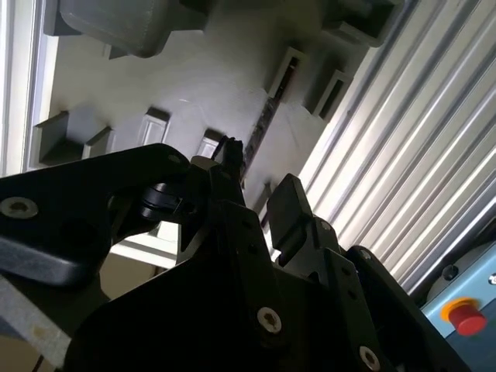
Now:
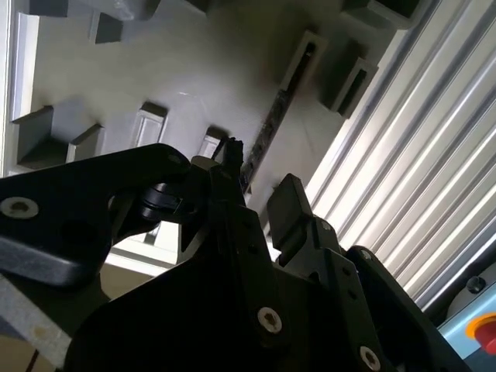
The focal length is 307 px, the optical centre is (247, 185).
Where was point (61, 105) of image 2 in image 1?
[76, 110]
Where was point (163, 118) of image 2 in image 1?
[166, 122]
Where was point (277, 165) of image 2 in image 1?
[268, 163]
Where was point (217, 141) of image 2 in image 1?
[214, 142]
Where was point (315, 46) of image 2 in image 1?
[298, 60]
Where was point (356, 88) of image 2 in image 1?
[335, 96]
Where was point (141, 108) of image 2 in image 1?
[146, 113]
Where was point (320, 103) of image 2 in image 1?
[304, 108]
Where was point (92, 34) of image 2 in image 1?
[107, 52]
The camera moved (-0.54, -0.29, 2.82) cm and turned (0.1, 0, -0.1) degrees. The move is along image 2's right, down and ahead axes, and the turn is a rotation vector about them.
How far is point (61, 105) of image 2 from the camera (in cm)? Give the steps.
Same point in image 1: (76, 110)
Lens distortion: small
With the camera's turn undone = (76, 110) rotated by (-0.1, 0, 0.1) degrees = (76, 110)
Shift in x = 76 − 61 = 15 px
Pixels from centre = 76 − 247 = -171 px
Depth = (focal length × move right − pixels from centre × move ahead) / shift = (307 × (-0.54) − (-171) × 2.82) / 15 = (-165.78 − (-482.22)) / 15 = 316.44 / 15 = 21.1 cm
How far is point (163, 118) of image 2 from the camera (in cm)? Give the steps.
Same point in image 1: (166, 122)
Lens distortion: small
With the camera's turn undone = (166, 122) rotated by (-0.1, 0, 0.1) degrees = (166, 122)
Shift in y = 122 − 118 = 4 px, too small to triangulate
Estimated depth ≈ 20.7 cm
